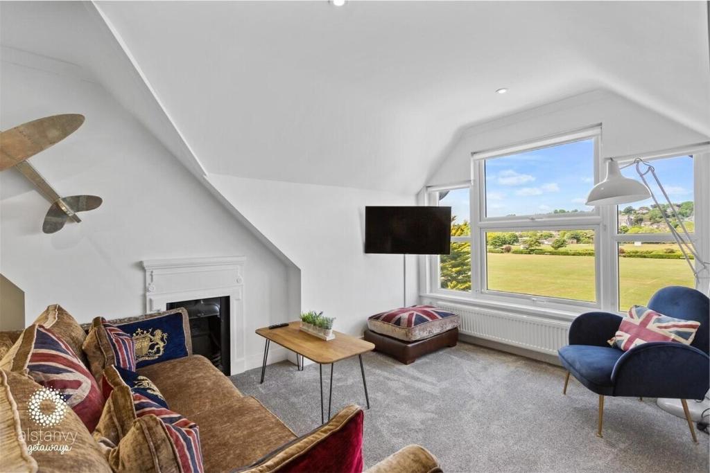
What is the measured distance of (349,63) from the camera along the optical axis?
2332 millimetres

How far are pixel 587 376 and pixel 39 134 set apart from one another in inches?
134

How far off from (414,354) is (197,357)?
6.93ft

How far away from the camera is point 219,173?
2.93 meters

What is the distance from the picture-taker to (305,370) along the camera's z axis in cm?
330

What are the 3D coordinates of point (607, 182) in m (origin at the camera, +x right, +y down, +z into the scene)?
(1.77, -0.38, 2.23)

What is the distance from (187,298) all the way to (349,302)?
70.4 inches

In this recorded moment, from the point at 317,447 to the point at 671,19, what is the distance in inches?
80.8

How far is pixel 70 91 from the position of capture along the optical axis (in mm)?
2434

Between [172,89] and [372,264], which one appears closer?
[172,89]

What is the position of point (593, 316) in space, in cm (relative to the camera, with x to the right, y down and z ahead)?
(198, 67, 264)

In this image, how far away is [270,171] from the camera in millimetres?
3164

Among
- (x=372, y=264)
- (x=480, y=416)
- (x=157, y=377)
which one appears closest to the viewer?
(x=157, y=377)

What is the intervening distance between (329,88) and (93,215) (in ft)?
7.00

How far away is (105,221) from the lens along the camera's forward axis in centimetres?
256

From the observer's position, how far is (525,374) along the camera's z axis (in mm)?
3096

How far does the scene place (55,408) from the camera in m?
0.76

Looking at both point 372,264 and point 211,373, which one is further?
point 372,264

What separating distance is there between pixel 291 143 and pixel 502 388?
9.60ft

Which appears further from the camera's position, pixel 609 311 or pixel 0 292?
pixel 609 311

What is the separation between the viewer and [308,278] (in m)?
3.52

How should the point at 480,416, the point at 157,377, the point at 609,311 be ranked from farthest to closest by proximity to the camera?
the point at 609,311 → the point at 480,416 → the point at 157,377

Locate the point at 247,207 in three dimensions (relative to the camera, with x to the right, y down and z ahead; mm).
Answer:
(-1051, -284, 3102)
